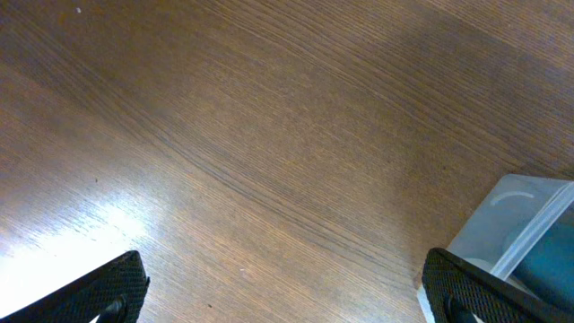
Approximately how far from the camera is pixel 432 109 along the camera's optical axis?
0.297 m

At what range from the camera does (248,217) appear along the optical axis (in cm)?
33.6

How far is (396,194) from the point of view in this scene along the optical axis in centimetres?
31.0

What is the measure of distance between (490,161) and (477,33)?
12.8cm

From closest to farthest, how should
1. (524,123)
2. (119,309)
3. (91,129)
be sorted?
(119,309) < (524,123) < (91,129)

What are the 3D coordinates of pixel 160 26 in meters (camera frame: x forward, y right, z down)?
(0.330, -0.146, -0.155)

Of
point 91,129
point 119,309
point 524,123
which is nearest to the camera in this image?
point 119,309

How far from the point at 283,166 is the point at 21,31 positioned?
1.195 ft

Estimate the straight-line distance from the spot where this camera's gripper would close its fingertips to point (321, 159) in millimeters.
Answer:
229

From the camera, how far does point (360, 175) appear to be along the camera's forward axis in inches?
12.36

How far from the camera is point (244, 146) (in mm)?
329

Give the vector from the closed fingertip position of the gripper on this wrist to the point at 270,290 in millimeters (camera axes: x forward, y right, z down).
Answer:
(246, -20, 117)

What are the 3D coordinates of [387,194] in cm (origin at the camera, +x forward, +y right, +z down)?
(31.2, 10.6, 3.4)

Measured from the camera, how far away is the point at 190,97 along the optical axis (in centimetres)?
33.2

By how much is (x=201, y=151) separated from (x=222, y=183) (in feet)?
0.147

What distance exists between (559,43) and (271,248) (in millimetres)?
355

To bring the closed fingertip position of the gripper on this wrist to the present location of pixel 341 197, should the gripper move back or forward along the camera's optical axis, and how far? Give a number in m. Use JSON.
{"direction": "forward", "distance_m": 0.224}

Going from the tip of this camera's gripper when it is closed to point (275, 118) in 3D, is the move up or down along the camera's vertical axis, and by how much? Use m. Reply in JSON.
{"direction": "up", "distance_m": 0.081}

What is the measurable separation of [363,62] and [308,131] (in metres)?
0.092

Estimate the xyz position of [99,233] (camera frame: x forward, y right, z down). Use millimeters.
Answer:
(367, -240, 91)

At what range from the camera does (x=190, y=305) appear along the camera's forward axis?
0.358 metres

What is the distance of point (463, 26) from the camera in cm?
28.6

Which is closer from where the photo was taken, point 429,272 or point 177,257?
point 429,272

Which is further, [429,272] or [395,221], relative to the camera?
[395,221]

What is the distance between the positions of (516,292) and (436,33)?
0.964ft

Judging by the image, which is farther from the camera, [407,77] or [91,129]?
[91,129]

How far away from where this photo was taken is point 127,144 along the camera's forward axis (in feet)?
1.145
